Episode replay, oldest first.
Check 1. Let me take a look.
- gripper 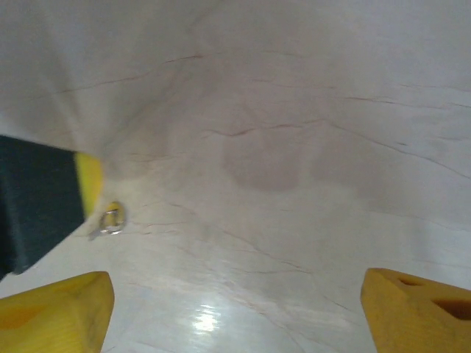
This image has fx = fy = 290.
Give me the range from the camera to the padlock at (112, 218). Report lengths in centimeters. 19.0 cm
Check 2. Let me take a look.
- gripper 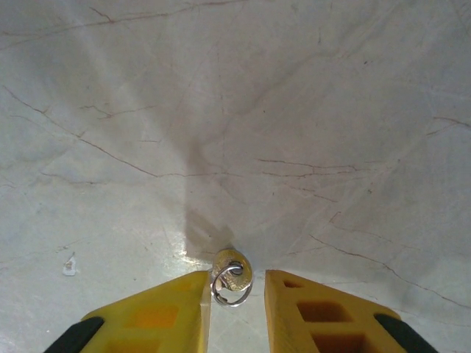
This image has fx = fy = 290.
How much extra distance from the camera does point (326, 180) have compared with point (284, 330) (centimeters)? 3.3 cm
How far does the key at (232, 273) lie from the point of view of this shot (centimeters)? 10.4 cm
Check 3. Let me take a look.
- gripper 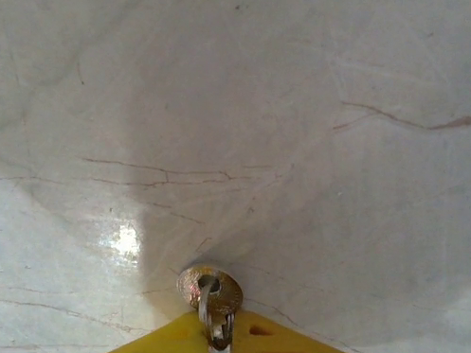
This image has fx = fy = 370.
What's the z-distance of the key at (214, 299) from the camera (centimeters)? 8.6 cm
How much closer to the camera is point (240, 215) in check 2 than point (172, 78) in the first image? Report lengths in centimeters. 7.8 cm
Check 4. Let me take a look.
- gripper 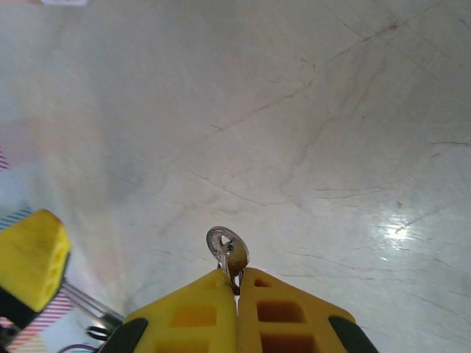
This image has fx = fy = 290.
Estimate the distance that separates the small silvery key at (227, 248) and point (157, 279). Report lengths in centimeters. 25.1 cm
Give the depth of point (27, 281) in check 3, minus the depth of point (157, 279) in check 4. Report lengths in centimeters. -22.0 cm
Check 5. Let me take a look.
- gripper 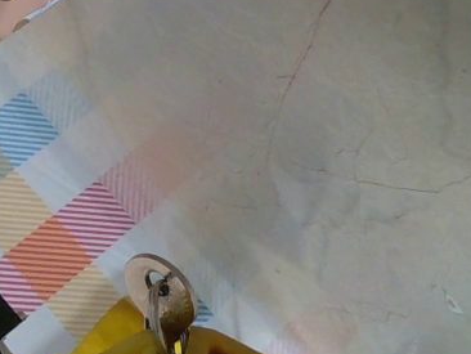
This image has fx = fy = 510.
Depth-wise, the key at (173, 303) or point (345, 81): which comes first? the key at (173, 303)
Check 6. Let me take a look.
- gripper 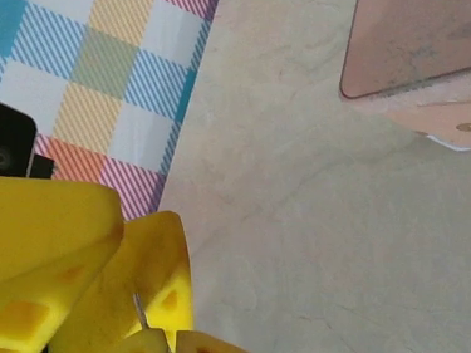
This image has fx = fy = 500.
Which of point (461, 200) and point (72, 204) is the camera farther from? point (461, 200)
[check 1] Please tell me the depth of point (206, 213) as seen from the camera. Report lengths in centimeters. 17.6 cm
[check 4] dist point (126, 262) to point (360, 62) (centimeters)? 32.5 cm
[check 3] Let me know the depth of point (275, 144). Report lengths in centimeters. 7.6 cm
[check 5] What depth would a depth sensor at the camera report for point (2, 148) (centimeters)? 70.3 cm
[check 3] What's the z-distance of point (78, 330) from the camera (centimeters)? 9.2 cm
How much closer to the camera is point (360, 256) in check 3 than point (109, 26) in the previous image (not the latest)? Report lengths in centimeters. 15.8 cm
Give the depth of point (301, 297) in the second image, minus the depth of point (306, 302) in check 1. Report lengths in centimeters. -9.2 cm
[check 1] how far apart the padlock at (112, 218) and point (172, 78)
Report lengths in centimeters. 9.9 cm
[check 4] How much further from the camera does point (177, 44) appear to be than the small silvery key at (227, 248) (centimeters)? 7.9 cm
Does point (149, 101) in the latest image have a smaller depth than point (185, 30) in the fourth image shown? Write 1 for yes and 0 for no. 0
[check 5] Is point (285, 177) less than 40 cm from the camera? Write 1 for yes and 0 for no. 1
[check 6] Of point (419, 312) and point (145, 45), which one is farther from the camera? point (145, 45)
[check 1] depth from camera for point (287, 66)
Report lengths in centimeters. 16.3 cm
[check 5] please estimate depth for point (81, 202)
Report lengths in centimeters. 72.2 cm
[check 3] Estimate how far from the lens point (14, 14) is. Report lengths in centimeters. 6.7 cm
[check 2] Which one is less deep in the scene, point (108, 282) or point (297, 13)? point (297, 13)
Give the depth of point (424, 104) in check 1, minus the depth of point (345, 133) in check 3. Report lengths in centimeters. 7.3 cm
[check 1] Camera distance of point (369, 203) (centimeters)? 15.5 cm
